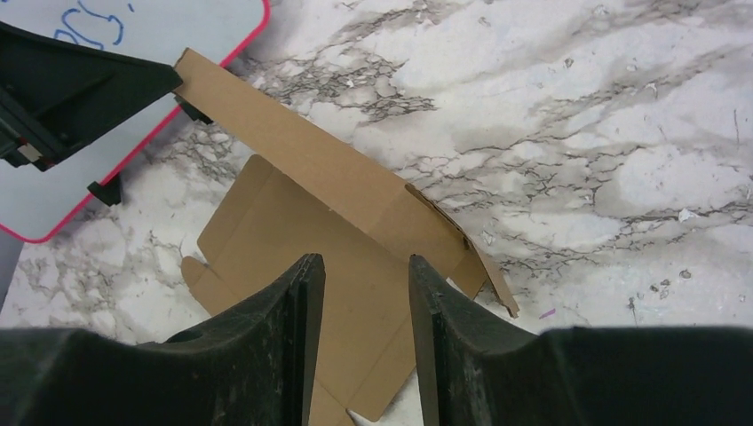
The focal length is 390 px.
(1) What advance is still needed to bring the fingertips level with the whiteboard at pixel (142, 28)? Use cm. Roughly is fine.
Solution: 30
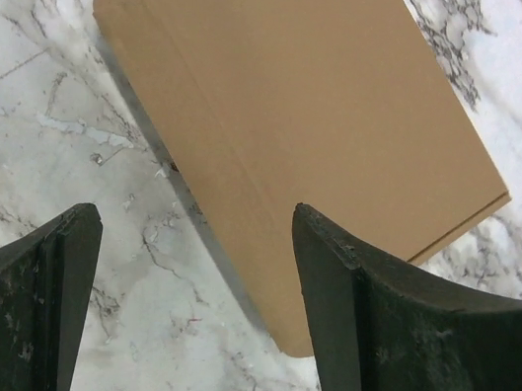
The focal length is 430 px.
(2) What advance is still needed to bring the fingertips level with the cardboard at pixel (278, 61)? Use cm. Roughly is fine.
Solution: 10
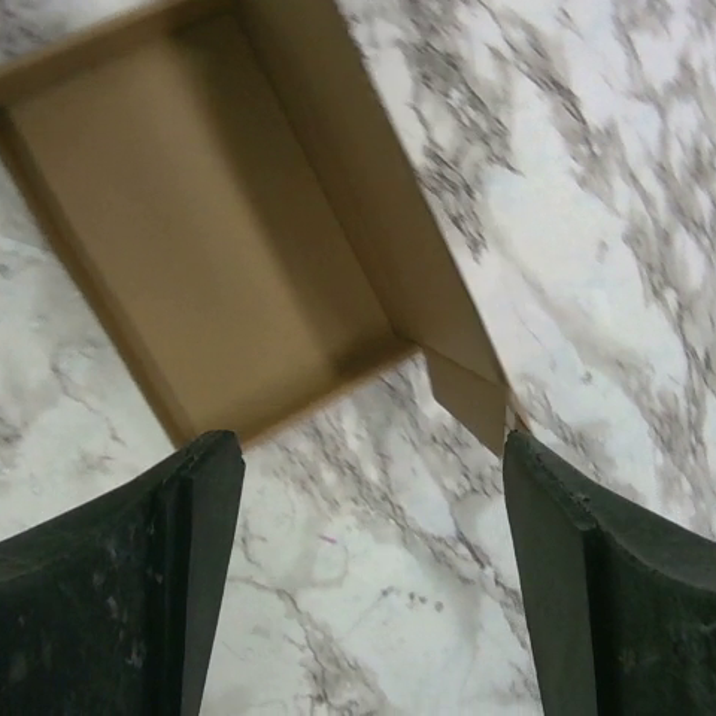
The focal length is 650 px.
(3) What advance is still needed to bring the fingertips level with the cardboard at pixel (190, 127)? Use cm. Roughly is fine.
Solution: 22
